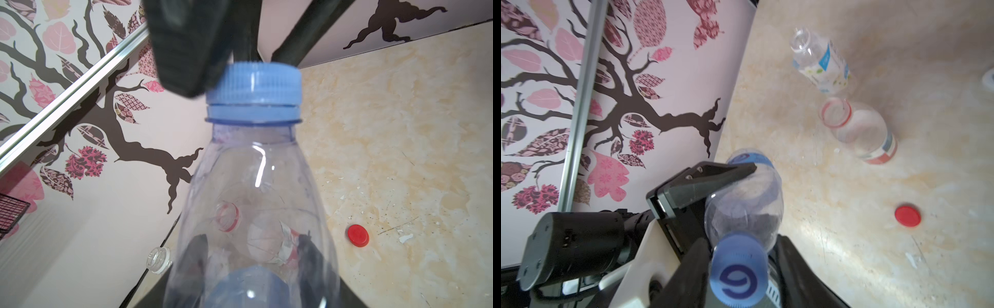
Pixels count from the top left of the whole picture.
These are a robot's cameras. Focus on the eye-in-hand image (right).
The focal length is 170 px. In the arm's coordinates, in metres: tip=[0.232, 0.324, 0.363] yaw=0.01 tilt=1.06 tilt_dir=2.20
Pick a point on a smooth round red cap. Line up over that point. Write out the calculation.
Smooth round red cap: at (907, 216)
Where the gripper would land: (742, 246)
Offset right in the picture ≈ 0.049 m
Offset up in the picture ≈ 0.011 m
Picture right, in the arm's axes = (cos(yaw), sin(yaw)) = (cos(0.01), sin(0.01)) = (1.000, 0.010)
Picture up, in the arm's axes = (-sin(yaw), cos(yaw)) = (-0.010, 1.000)
Move = offset right * picture right + offset up * picture up = 0.049 * (1.000, 0.010) + 0.011 * (-0.010, 1.000) = (0.049, 0.011) m
New position = tip + move = (0.232, 0.324) + (0.049, 0.011) = (0.281, 0.335) m
Length of the move = sqrt(0.049^2 + 0.011^2) = 0.050 m
Already lined up (within 0.02 m)? 0.050 >= 0.02, so no
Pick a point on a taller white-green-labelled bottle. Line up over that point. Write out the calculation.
Taller white-green-labelled bottle: at (821, 67)
Where the gripper would land: (742, 246)
Offset right in the picture ≈ 0.005 m
Offset up in the picture ≈ 0.220 m
Picture right, in the arm's axes = (cos(yaw), sin(yaw)) = (cos(0.01), sin(0.01)) = (1.000, 0.010)
Picture up, in the arm's axes = (-sin(yaw), cos(yaw)) = (-0.010, 1.000)
Move = offset right * picture right + offset up * picture up = 0.005 * (1.000, 0.010) + 0.220 * (-0.010, 1.000) = (0.003, 0.220) m
New position = tip + move = (0.232, 0.324) + (0.003, 0.220) = (0.235, 0.544) m
Length of the move = sqrt(0.003^2 + 0.220^2) = 0.220 m
Already lined up (within 0.02 m)? 0.220 >= 0.02, so no
